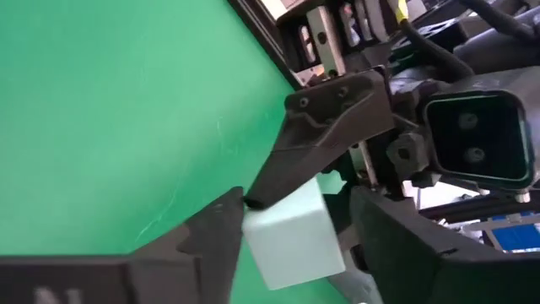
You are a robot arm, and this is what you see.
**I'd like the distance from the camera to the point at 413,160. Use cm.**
14.4

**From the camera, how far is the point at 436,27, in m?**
0.219

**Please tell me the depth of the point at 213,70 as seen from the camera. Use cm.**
38.9

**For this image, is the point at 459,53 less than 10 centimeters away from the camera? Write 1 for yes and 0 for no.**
0

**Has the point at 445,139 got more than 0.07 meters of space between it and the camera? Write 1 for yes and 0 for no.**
1

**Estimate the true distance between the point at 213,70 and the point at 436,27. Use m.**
0.277

